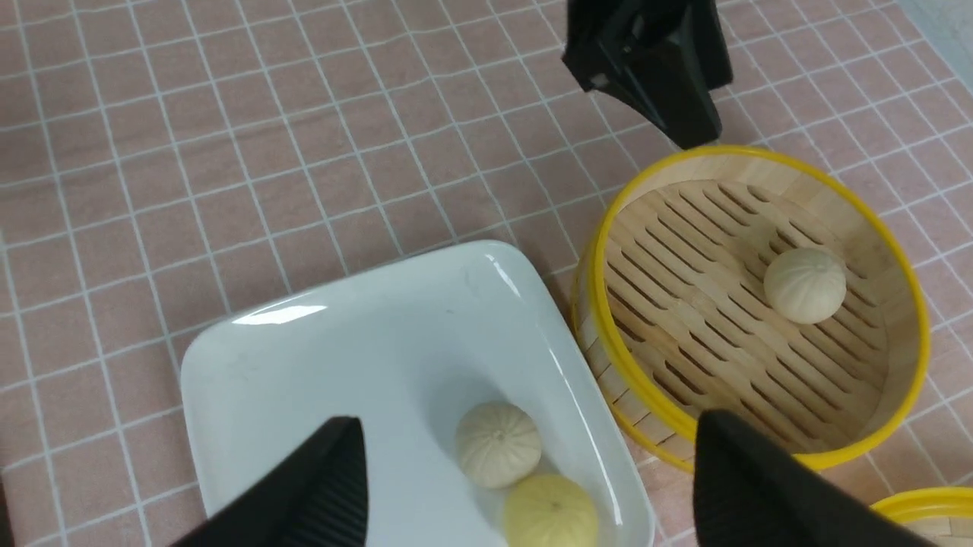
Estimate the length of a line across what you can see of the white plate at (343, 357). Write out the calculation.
Actual size ≈ 25.5 cm
Opposite edges: (182, 393), (600, 393)
Apparent size = 600 − 182 = 418 px
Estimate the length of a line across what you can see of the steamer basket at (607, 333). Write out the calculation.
Actual size ≈ 23.1 cm
Opposite edges: (571, 313), (925, 303)
Apparent size = √((925 − 571)² + (313 − 303)²) = 354 px
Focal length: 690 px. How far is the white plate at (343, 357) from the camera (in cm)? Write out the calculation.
Distance = focal length × actual size / apparent size = 690 × 25.5 / 418 = 42.1 cm
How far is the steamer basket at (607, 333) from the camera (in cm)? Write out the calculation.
Distance = focal length × actual size / apparent size = 690 × 23.1 / 354 = 45.0 cm
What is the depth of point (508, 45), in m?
0.593
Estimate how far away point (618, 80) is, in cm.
32.0
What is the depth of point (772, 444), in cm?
10.2
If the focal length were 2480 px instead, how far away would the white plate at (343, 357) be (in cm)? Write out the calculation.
Distance = focal length × actual size / apparent size = 2480 × 25.5 / 418 = 151.3 cm
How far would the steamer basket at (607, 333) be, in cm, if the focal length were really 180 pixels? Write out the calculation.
Distance = focal length × actual size / apparent size = 180 × 23.1 / 354 = 11.7 cm
